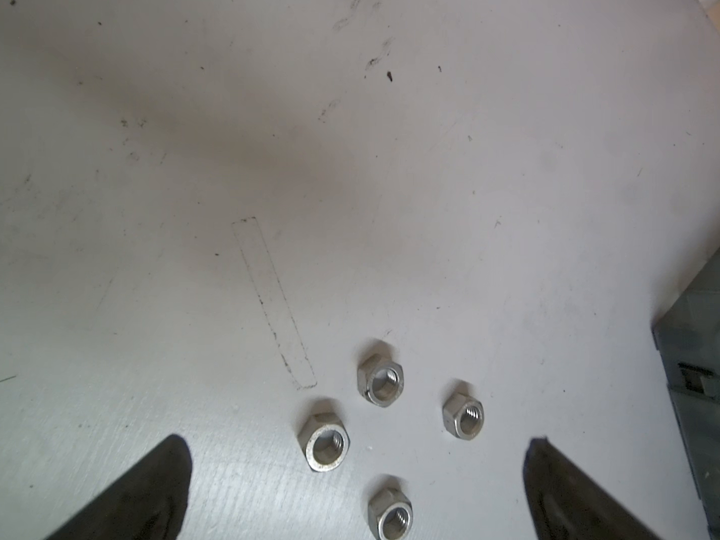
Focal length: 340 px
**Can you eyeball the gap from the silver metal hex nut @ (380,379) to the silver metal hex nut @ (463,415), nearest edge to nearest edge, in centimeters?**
4

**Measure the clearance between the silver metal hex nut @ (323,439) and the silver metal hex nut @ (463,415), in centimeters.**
7

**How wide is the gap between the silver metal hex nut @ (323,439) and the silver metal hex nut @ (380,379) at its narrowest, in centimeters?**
2

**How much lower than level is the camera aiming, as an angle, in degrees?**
65

